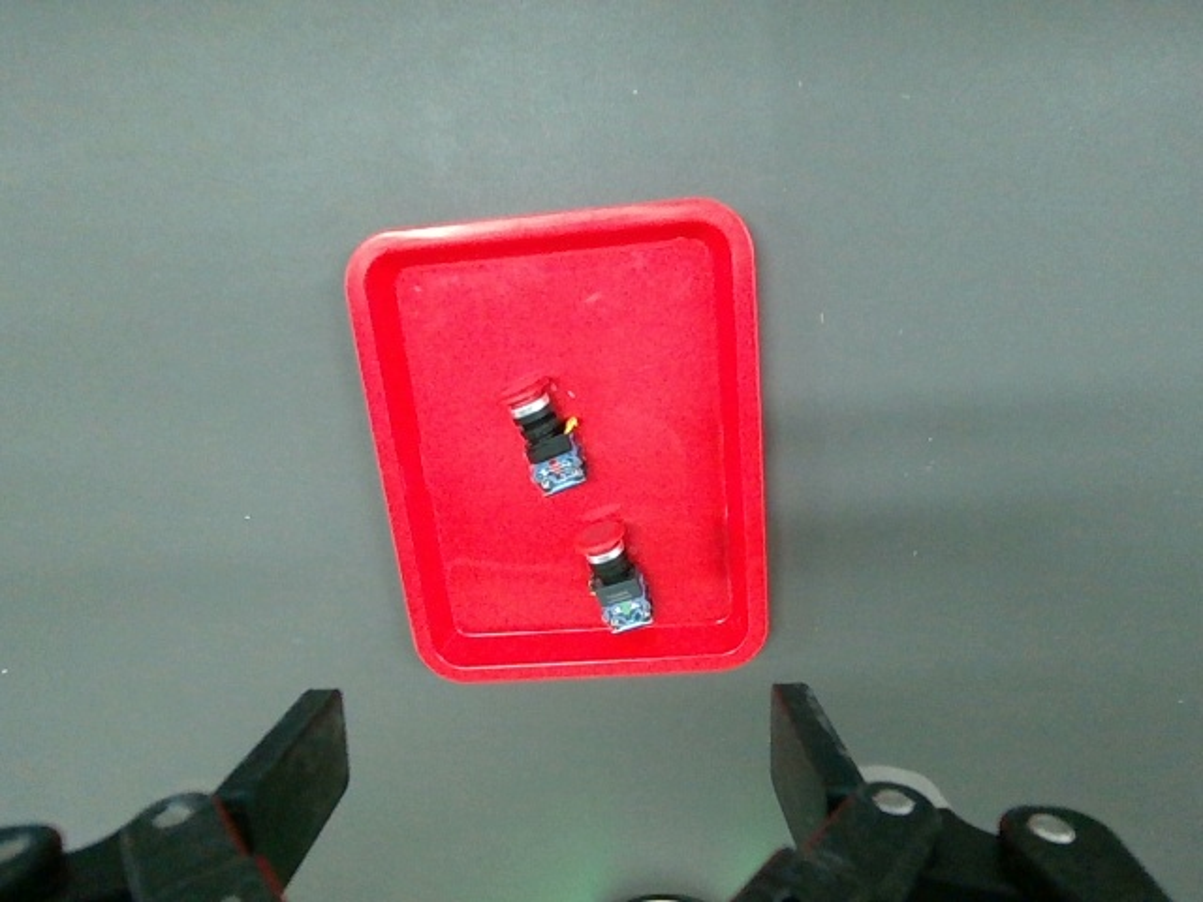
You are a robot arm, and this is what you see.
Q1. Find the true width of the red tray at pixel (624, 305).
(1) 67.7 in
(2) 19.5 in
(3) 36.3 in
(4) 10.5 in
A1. (4) 10.5 in

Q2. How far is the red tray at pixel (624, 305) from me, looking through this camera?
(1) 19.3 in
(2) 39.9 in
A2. (1) 19.3 in

